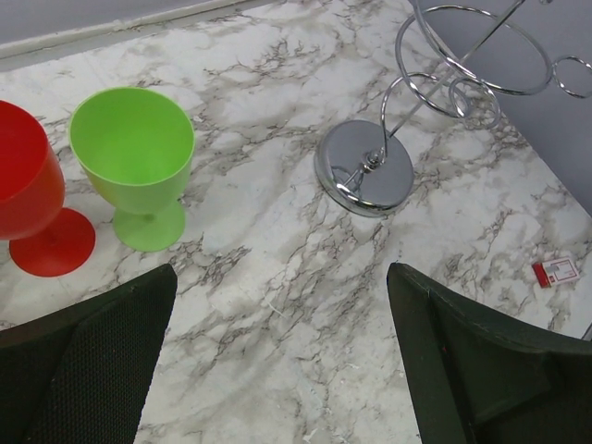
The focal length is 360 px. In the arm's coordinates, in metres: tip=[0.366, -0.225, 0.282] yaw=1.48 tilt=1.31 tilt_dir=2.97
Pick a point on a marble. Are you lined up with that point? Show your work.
Marble: pixel (280, 353)
Where the gripper would land if lowered vertically: (215, 342)
Gap right in the image ≈ 0.070 m
Gap up in the image ≈ -0.010 m
Image right, in the arm's axes = (cos(yaw), sin(yaw)) = (cos(1.48), sin(1.48)) = (0.091, 0.996)
Image up, in the arm's axes = (-sin(yaw), cos(yaw)) = (-0.996, 0.091)
Move = gap right * image right + gap up * image up = 0.070 * (0.091, 0.996) + (-0.010) * (-0.996, 0.091) = (0.016, 0.069) m
Target = tip + move = (0.366, -0.225) + (0.016, 0.069) = (0.382, -0.156) m
Length of the move = sqrt(0.016^2 + 0.069^2) = 0.071 m
Lined up (within 0.02 m)? 0.071 >= 0.02, so no
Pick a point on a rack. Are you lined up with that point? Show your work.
Rack: pixel (363, 164)
Where the gripper would land if lowered vertically: (215, 342)
Gap right in the image ≈ 0.173 m
Gap up in the image ≈ 0.235 m
Image right, in the arm's axes = (cos(yaw), sin(yaw)) = (cos(1.48), sin(1.48)) = (0.091, 0.996)
Image up, in the arm's axes = (-sin(yaw), cos(yaw)) = (-0.996, 0.091)
Move = gap right * image right + gap up * image up = 0.173 * (0.091, 0.996) + 0.235 * (-0.996, 0.091) = (-0.218, 0.194) m
Target = tip + move = (0.366, -0.225) + (-0.218, 0.194) = (0.148, -0.031) m
Length of the move = sqrt((-0.218)^2 + 0.194^2) = 0.292 m
Lined up (within 0.02 m)? 0.292 >= 0.02, so no
